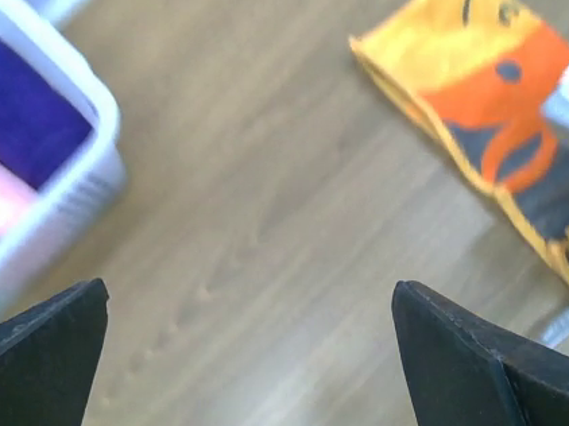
[request] The towel at (468, 50) to the spot at (220, 264), how far? (in centimetres) Round it. Don't use digits.
[reply] twenty-six centimetres
[request] From the camera's viewpoint, is the spot at (488, 380) closer in than the towel at (468, 50)?
[reply] yes
[request] How far off is the spot at (220, 264) from whoever took this picture? (in centimetres) Round it. Don't use digits.
[reply] forty-two centimetres
[request] Determine the distance from the spot at (410, 277) to the spot at (491, 192). (in centimetres) Round it. Don't use digits.
[reply] nine centimetres
